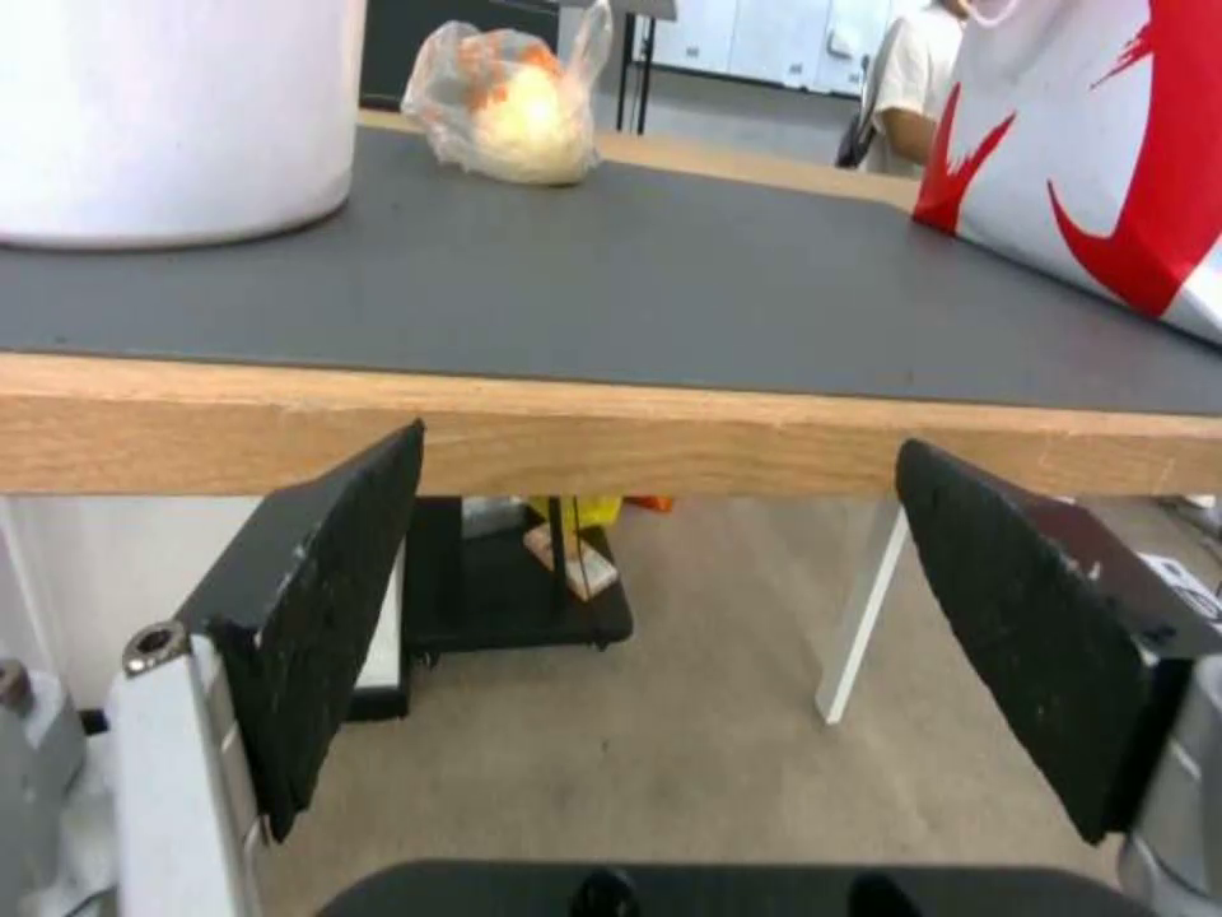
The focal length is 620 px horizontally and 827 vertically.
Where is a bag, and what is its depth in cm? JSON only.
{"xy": [503, 112], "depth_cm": 38.6}
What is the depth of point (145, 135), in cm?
19.9
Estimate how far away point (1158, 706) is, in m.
0.076
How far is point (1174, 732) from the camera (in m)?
0.076
